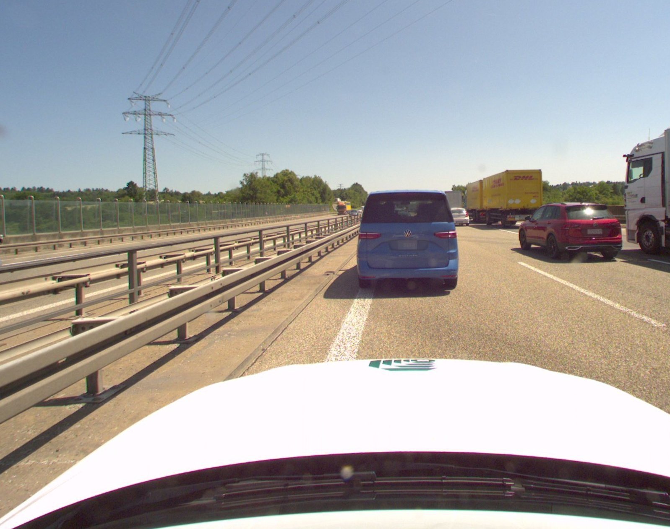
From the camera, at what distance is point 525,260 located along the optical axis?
10.9 metres

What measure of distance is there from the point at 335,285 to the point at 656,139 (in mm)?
10615

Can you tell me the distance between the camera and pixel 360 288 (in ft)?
25.8

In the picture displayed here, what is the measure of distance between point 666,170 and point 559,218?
10.7 feet

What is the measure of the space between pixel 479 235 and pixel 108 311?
18.6 m

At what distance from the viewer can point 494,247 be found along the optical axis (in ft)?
48.1

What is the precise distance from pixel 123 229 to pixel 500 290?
38.0 meters

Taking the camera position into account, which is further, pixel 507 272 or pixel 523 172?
pixel 523 172

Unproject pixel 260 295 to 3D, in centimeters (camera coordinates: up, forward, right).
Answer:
(-48, 727, -118)

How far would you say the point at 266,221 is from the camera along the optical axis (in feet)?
238

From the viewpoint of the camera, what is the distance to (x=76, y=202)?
33635 mm

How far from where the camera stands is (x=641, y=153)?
11.2m

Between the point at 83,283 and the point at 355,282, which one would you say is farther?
the point at 355,282

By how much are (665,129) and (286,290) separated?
1104 cm

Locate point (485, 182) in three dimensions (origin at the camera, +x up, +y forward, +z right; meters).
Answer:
(6.85, 32.58, 12.87)

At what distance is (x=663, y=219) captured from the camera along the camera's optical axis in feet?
34.5

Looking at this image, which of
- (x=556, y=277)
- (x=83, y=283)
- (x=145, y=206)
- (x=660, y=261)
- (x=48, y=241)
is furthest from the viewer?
(x=145, y=206)

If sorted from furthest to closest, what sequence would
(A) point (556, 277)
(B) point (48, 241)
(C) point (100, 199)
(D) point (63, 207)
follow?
(C) point (100, 199) → (D) point (63, 207) → (B) point (48, 241) → (A) point (556, 277)

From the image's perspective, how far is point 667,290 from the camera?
21.3 feet

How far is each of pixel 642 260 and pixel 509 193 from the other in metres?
17.5

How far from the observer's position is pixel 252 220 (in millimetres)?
69418

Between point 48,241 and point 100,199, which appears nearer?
point 48,241

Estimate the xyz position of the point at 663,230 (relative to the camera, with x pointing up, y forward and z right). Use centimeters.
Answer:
(87, 1039, 945)
